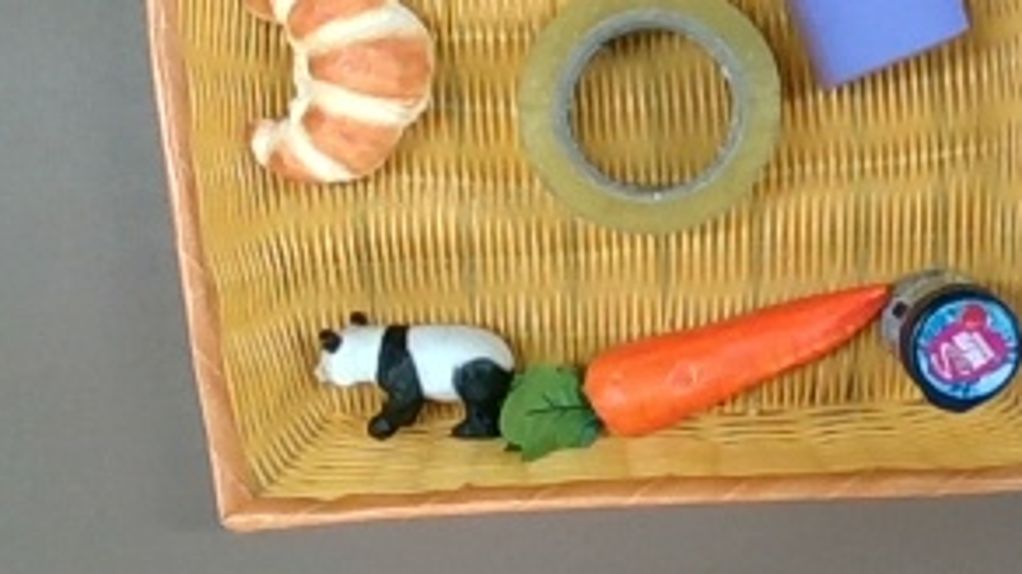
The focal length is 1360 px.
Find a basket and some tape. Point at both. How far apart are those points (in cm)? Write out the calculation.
Basket: pixel (964, 159), depth: about 62.2 cm
Tape: pixel (607, 12), depth: about 58.8 cm
Difference across the image: about 17.3 cm
Depth difference = 62.2 - 58.8 = 3.4 cm
Distance = sqrt(difference across the image^2 + depth difference^2) = sqrt(17.3^2 + 3.4^2) = 17.6 cm
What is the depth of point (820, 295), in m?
0.62
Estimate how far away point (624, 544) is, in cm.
65.4
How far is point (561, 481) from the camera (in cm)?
59.5
